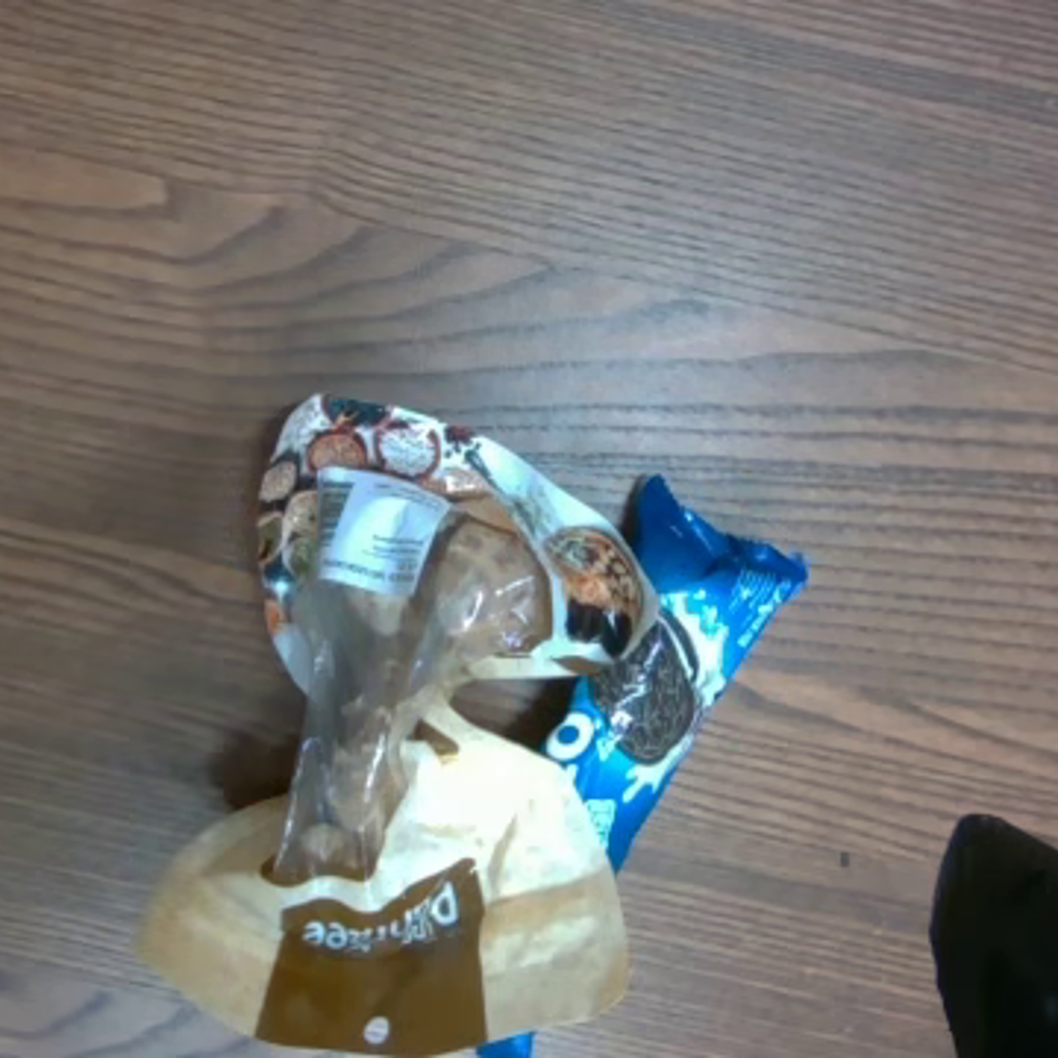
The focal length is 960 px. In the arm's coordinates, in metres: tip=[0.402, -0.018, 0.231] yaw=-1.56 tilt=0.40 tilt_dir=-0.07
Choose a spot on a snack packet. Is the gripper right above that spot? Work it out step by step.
Snack packet: at (383, 921)
Where the gripper would land: (391, 610)
Offset right in the picture: about -0.002 m
Offset up in the picture: about -0.096 m
Picture right, in the arm's axes = (cos(yaw), sin(yaw)) = (cos(-1.56), sin(-1.56)) = (0.011, -1.000)
Picture up, in the arm's axes = (-sin(yaw), cos(yaw)) = (1.000, 0.011)
Move = offset right * picture right + offset up * picture up = -0.002 * (0.011, -1.000) + (-0.096) * (1.000, 0.011) = (-0.096, 0.001) m
New position = tip + move = (0.402, -0.018) + (-0.096, 0.001) = (0.306, -0.017) m
Length of the move = sqrt((-0.096)^2 + 0.001^2) = 0.096 m
Lined up (within 0.02 m)? 0.096 >= 0.02, so no
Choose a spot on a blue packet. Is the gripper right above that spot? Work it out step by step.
Blue packet: at (727, 577)
Where the gripper would land: (391, 610)
Offset right in the picture: about 0.104 m
Offset up in the picture: about 0.009 m
Picture right, in the arm's axes = (cos(yaw), sin(yaw)) = (cos(-1.56), sin(-1.56)) = (0.011, -1.000)
Picture up, in the arm's axes = (-sin(yaw), cos(yaw)) = (1.000, 0.011)
Move = offset right * picture right + offset up * picture up = 0.104 * (0.011, -1.000) + 0.009 * (1.000, 0.011) = (0.010, -0.104) m
New position = tip + move = (0.402, -0.018) + (0.010, -0.104) = (0.412, -0.122) m
Length of the move = sqrt(0.010^2 + (-0.104)^2) = 0.104 m
Lined up (within 0.02 m)? 0.104 >= 0.02, so no
